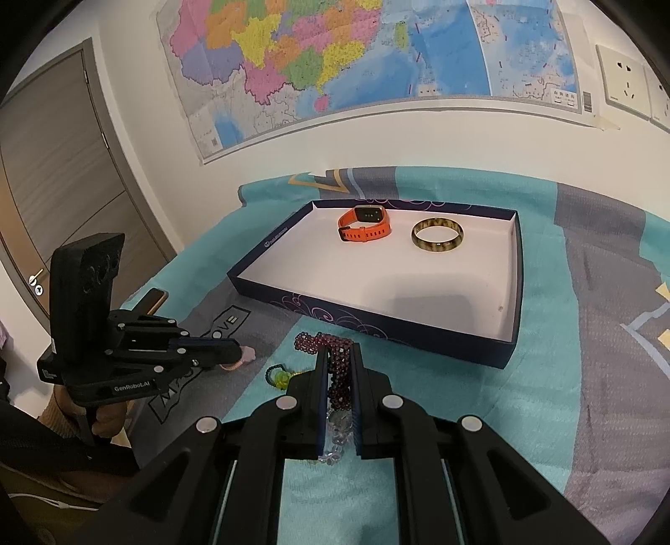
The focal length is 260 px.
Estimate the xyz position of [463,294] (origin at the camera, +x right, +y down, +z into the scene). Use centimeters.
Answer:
(11.3, 0.4, 20.9)

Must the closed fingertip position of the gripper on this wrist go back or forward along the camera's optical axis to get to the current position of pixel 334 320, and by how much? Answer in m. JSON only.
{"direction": "forward", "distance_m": 0.092}

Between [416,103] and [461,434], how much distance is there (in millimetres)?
394

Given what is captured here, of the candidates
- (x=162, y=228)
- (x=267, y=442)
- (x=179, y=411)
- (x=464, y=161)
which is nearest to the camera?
(x=267, y=442)

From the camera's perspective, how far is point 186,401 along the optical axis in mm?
201

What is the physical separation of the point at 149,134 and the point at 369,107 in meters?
1.021

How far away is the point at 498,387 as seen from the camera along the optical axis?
14.1 centimetres

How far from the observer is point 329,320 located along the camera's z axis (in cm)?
22.7

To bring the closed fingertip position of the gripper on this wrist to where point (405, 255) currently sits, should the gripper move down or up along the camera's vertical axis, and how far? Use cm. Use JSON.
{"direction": "up", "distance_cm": 7.4}

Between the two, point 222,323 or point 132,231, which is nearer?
point 222,323

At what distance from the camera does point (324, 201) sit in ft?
1.237

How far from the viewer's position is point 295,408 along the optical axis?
0.249 feet

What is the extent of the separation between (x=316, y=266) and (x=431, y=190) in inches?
8.50

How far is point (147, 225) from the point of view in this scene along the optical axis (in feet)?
3.654

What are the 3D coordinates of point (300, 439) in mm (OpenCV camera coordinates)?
(-11, 45, 67)

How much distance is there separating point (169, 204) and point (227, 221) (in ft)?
2.706

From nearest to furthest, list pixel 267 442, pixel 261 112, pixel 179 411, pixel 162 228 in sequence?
pixel 267 442
pixel 179 411
pixel 261 112
pixel 162 228

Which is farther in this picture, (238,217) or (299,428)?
(238,217)

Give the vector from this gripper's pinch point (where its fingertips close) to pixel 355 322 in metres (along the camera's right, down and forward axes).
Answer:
(0.014, -0.011, 0.075)

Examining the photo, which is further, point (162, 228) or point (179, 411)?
point (162, 228)

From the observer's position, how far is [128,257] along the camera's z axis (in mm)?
1056

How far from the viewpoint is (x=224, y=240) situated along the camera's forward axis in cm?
46.1

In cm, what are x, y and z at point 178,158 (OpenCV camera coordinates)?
(-58.9, -49.0, 72.9)

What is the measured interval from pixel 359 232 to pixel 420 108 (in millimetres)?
215

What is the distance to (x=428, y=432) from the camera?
6.3 cm

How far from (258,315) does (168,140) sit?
0.900 meters

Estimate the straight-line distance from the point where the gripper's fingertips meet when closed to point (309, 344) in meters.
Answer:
0.022
